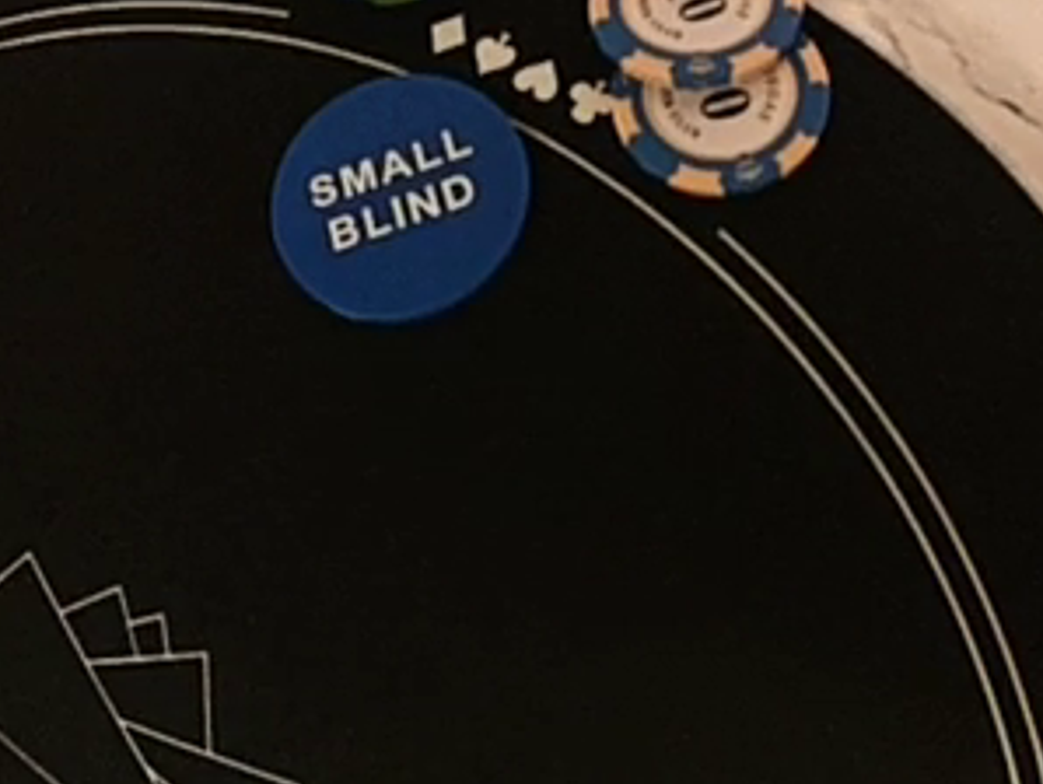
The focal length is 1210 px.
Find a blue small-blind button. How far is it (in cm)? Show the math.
Position in the image: (400, 201)
Edges: (307, 293), (495, 105)
Apparent size = √((495 − 307)² + (293 − 105)²) = 266 px
Real size ≈ 4.9 cm
Depth = focal length × real size / apparent size = 1210 × 4.9 / 266 = 22.3 cm
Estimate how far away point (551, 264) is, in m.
0.214
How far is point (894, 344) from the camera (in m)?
0.203
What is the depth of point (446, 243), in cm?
21.3
